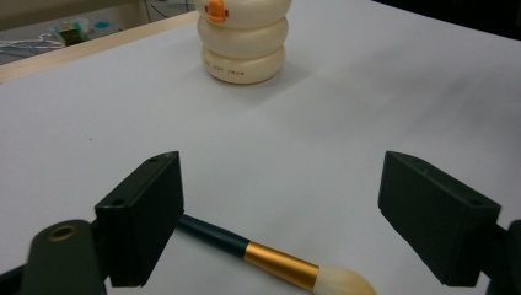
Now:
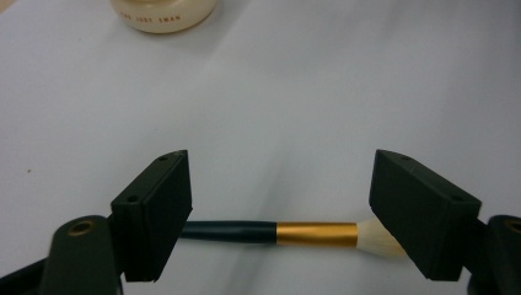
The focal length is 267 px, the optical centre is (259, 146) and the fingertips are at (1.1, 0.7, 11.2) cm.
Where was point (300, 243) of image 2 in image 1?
[263, 266]
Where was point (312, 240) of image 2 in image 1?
[275, 266]
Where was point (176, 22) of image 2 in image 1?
[239, 76]
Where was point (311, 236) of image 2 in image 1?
[275, 262]
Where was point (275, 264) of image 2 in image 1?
[241, 279]
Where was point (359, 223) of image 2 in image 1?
[321, 267]
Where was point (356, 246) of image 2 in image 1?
[313, 288]
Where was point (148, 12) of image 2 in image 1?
[222, 64]
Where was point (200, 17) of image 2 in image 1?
[261, 79]
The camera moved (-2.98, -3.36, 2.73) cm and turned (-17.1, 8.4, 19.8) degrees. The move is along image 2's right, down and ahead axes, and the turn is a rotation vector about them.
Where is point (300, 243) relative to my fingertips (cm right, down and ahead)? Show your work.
In image 1: (263, 266)
Lens distortion: small
Without the rotation = (263, 266) rotated by (17.1, -8.4, -19.8) degrees = (250, 179)
Parallax in y = 179 - 243 = -64 px
Pixels from centre = 179 - 146 = 33 px
Depth = (focal length × move down - pixels from centre × move ahead) / parallax = (267 × (-3.36) - 33 × 2.73) / (-64) = (-897.12 - 90.09) / (-64) = -987.21 / (-64) = 15.4 cm
Right of the camera = (x - centre x) × depth / focal length = (300 - 259) × 15.4 / 267 = 2.4 cm
Down from the camera = (y - centre y) × depth / focal length = (243 - 146) × 15.4 / 267 = 5.6 cm
From the fingertips = (right, down, depth) - fingertips = (2.4, 5.6, 15.4) - (1.1, 0.7, 11.2) = (1.3, 4.9, 4.2) cm
Between the fingers? no
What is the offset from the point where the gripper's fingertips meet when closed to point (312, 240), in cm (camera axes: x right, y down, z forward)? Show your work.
In image 1: (275, 266)
Lens distortion: small
Without the rotation = (275, 266) rotated by (17.1, -8.4, -19.8) degrees = (260, 175)
Parallax in y = 175 - 240 = -65 px
Pixels from centre = 175 - 146 = 29 px
Depth = (focal length × move down - pixels from centre × move ahead) / parallax = (267 × (-3.36) - 29 × 2.73) / (-65) = (-897.12 - 79.17) / (-65) = -976.29 / (-65) = 15.0 cm
Right of the camera = (x - centre x) × depth / focal length = (312 - 259) × 15.0 / 267 = 3.0 cm
Down from the camera = (y - centre y) × depth / focal length = (240 - 146) × 15.0 / 267 = 5.3 cm
From the fingertips = (right, down, depth) - fingertips = (3.0, 5.3, 15.0) - (1.1, 0.7, 11.2) = (1.9, 4.6, 3.8) cm
Between the fingers? no
